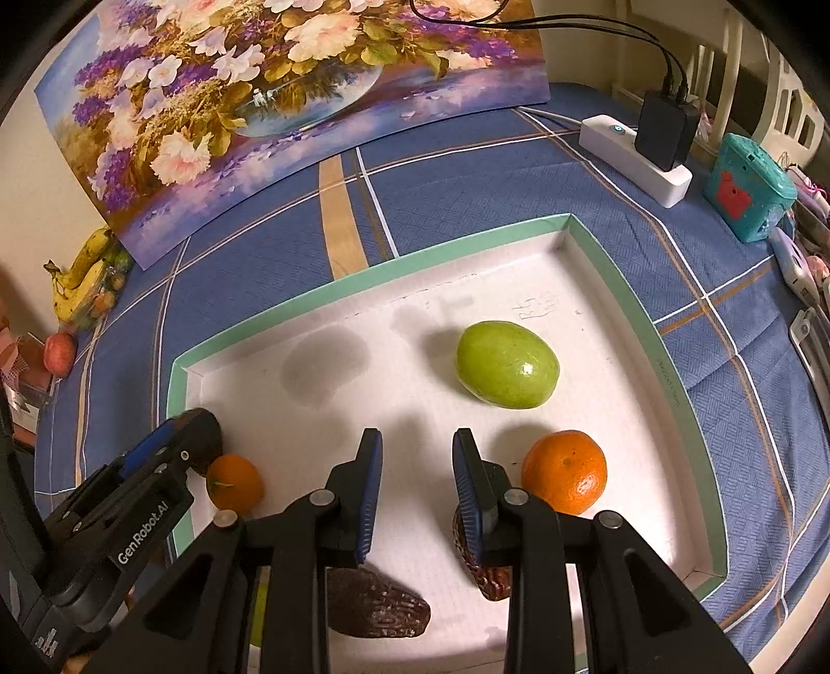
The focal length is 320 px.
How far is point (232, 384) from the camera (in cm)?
19.8
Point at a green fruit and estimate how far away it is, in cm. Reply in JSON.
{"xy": [506, 363], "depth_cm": 13.1}
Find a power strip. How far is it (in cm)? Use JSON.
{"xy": [603, 137], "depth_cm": 20.2}
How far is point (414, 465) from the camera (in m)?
0.154
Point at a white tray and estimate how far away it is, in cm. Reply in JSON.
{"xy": [358, 352], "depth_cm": 18.6}
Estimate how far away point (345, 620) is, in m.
0.102
